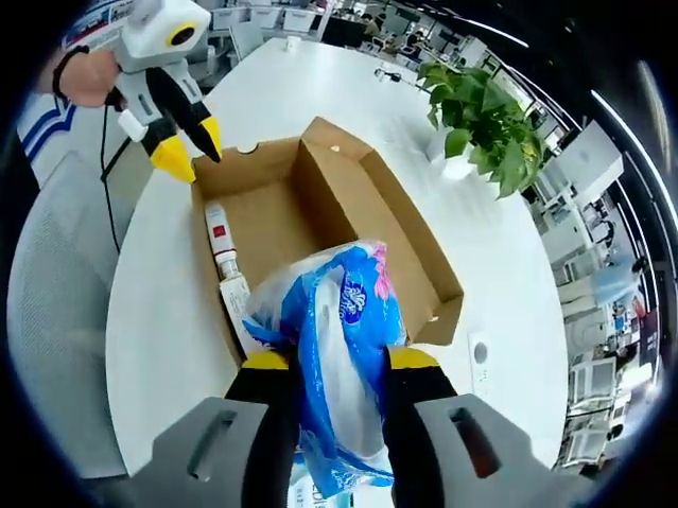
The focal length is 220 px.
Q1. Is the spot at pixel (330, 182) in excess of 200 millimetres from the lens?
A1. Yes.

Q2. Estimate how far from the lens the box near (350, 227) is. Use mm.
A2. 241 millimetres.

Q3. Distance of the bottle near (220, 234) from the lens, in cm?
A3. 25 centimetres.

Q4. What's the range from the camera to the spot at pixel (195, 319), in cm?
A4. 22 centimetres.

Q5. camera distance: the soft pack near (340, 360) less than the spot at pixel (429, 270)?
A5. Yes.

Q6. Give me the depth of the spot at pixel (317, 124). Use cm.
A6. 27 centimetres.

